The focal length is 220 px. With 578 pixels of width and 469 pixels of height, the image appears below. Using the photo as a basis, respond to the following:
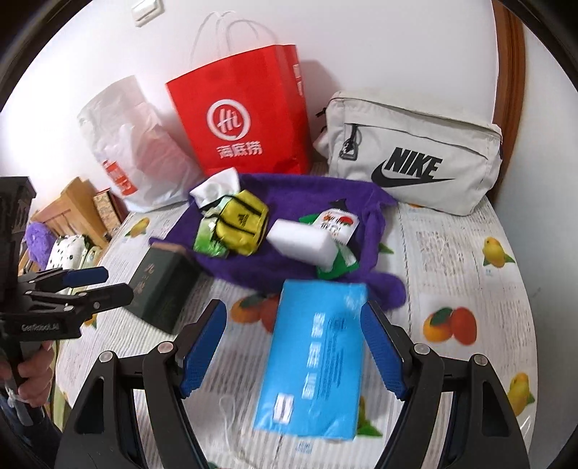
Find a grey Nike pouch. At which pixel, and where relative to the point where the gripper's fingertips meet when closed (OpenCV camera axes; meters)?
(415, 152), offset (0.190, -0.183, 0.161)

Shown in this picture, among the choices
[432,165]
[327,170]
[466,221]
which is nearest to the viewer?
[432,165]

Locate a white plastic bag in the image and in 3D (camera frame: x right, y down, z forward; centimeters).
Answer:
(133,144), at (-31.5, -19.9, 31.9)

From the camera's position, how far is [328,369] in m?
0.167

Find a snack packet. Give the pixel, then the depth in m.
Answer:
(335, 224), 0.331 m

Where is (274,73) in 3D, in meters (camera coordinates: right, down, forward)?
(-0.030, -0.264, 0.267)

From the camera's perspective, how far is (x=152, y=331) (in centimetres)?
27.6

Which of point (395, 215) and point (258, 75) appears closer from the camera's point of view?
point (258, 75)

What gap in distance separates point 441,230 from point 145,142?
57.7cm

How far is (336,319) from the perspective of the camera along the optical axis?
195mm

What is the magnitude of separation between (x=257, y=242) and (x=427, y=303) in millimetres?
255

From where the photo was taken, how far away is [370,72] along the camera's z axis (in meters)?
0.332

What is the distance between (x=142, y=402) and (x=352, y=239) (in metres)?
0.397

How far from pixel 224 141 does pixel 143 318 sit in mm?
338

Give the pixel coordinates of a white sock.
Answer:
[213, 188]

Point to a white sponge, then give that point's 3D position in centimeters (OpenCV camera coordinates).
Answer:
[303,241], at (1.2, -0.4, 26.2)

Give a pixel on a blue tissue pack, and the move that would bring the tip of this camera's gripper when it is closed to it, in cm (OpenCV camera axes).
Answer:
(318, 354), offset (2.1, 5.9, 4.8)

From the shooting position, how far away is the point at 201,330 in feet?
0.277

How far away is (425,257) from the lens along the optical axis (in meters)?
0.283

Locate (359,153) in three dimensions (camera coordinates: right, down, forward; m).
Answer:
(0.109, -0.152, 0.337)

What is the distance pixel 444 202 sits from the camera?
0.314 m

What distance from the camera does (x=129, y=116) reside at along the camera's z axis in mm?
285

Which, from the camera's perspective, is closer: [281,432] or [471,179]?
[281,432]
